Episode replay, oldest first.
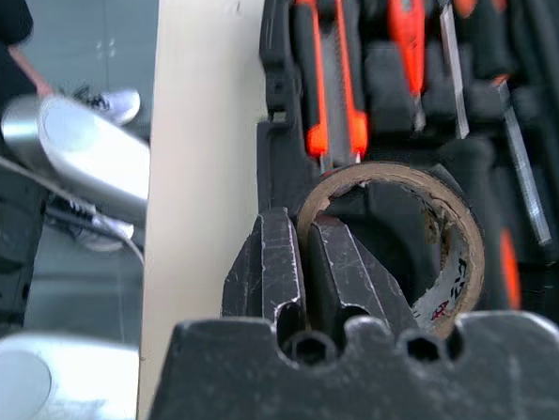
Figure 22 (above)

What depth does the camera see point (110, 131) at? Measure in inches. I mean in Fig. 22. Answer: 15.6
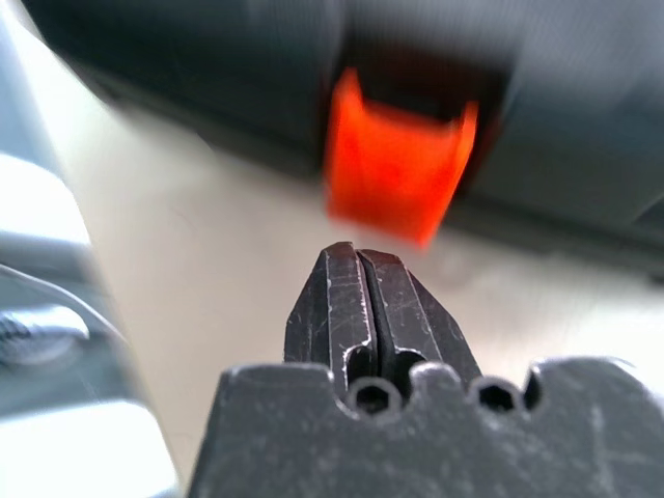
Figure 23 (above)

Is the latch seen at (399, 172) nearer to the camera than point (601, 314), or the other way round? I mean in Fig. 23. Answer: latch seen at (399, 172)
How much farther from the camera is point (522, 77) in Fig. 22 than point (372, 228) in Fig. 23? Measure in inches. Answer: 3.6
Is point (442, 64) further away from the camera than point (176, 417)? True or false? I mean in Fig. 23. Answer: false
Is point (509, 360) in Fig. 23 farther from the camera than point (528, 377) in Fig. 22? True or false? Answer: true
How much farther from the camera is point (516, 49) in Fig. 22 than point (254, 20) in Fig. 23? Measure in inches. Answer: 4.2
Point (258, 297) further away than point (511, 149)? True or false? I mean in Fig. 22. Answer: false
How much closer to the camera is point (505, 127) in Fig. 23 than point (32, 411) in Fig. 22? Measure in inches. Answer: 7.2
